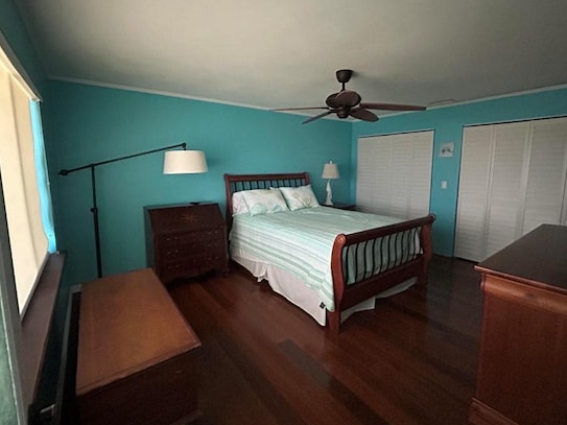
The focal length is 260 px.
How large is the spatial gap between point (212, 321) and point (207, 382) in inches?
26.2

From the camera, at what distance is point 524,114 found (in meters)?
3.14

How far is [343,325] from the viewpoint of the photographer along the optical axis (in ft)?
7.60

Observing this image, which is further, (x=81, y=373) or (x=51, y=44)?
(x=51, y=44)

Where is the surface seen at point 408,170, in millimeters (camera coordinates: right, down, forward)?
(2084, -712, 4335)

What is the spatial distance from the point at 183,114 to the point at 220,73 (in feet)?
3.40

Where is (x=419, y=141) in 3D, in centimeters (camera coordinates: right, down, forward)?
(216, -115, 413)

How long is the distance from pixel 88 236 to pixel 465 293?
161 inches

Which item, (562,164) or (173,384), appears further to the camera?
(562,164)

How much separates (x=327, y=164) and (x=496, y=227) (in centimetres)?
254

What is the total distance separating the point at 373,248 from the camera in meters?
2.42

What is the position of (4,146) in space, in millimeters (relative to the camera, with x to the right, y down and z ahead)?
(-1296, -311, 1220)

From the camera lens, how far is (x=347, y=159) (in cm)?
515

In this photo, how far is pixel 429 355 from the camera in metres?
1.96

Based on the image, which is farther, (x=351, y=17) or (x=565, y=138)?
(x=565, y=138)

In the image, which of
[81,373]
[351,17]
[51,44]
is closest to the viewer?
[81,373]

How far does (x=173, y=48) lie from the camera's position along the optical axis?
196cm

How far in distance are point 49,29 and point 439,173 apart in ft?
15.0

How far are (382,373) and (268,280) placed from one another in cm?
148

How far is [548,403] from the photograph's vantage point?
1233mm

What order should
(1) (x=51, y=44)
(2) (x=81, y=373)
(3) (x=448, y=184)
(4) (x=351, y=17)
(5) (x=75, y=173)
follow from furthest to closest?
1. (3) (x=448, y=184)
2. (5) (x=75, y=173)
3. (1) (x=51, y=44)
4. (4) (x=351, y=17)
5. (2) (x=81, y=373)

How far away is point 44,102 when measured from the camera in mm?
2403

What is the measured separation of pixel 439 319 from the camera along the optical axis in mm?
2383
